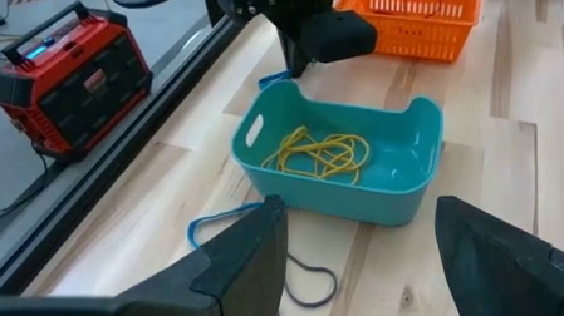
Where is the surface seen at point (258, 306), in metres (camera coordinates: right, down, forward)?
(-0.004, 0.028, 0.080)

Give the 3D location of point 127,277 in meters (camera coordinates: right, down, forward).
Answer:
(-0.116, 0.091, 0.326)

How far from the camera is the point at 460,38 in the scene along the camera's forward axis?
402mm

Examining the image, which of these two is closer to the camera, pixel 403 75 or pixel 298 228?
pixel 298 228

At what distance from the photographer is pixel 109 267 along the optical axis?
0.334 metres

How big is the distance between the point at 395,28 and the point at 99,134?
1525 millimetres

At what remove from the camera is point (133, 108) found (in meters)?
1.803

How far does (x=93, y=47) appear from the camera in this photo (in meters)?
1.545

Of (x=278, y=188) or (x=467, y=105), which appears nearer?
(x=278, y=188)

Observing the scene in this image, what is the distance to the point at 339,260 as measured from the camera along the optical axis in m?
0.303

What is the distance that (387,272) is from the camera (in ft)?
0.953

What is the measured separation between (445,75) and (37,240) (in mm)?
405

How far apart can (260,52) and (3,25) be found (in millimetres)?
2692

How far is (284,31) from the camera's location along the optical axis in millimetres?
381

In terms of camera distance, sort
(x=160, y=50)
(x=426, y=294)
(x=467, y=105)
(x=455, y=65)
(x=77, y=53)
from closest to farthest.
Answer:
(x=426, y=294) < (x=467, y=105) < (x=455, y=65) < (x=77, y=53) < (x=160, y=50)

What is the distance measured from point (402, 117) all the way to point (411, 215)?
87 mm

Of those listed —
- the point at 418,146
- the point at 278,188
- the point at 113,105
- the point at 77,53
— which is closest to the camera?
the point at 278,188

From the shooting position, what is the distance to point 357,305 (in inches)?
11.00

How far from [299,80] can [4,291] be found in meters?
0.315

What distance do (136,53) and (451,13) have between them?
1.509m

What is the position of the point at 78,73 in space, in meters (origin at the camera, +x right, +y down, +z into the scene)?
(-0.723, -0.306, 1.527)

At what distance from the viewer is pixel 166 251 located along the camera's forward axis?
0.335 meters

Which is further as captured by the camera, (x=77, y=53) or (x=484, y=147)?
(x=77, y=53)
